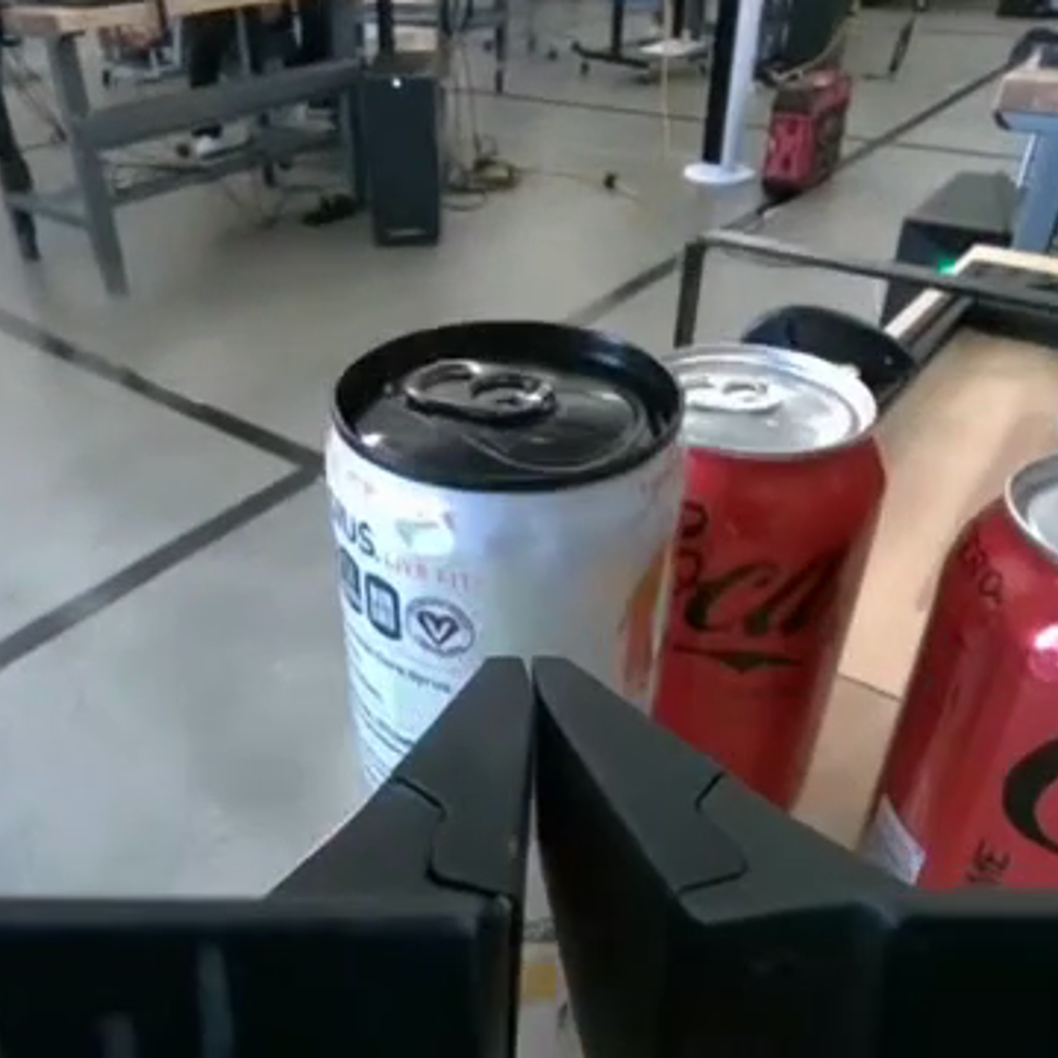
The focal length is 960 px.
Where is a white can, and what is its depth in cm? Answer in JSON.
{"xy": [495, 559], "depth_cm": 13.4}
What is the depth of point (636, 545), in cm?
13.6
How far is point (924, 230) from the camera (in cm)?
195.4
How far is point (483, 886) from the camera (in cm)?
5.8
